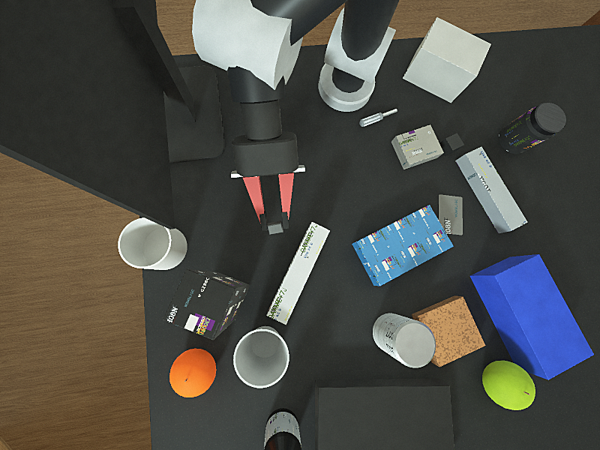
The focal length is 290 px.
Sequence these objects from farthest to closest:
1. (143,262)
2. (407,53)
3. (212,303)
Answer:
(407,53), (143,262), (212,303)

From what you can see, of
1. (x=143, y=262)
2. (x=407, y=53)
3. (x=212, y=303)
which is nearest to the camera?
(x=212, y=303)

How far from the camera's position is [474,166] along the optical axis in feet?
2.028

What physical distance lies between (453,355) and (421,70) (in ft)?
1.966

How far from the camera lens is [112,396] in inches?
47.25

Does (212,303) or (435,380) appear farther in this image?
(435,380)

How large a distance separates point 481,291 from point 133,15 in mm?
743

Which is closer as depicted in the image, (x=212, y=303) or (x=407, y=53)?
(x=212, y=303)

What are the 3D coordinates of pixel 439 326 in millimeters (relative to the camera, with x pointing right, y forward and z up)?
(270, 559, -196)

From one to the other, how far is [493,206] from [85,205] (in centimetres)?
157.1

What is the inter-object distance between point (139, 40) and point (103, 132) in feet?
0.644

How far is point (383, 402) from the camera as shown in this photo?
0.517 meters

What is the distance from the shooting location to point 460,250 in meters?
0.621

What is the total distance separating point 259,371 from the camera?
49.0 cm

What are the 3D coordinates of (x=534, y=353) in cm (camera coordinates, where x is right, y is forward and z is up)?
(42.2, 52.2, -23.1)

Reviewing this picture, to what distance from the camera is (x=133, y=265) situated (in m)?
0.485

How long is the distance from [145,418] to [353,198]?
1.272m

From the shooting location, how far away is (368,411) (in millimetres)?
513

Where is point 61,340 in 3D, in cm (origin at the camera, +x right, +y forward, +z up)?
(-100.6, 122.5, -49.0)

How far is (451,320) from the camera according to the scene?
0.563m

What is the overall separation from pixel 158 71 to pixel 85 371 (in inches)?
51.88

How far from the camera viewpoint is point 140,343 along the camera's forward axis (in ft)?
4.082

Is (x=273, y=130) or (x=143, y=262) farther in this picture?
(x=143, y=262)
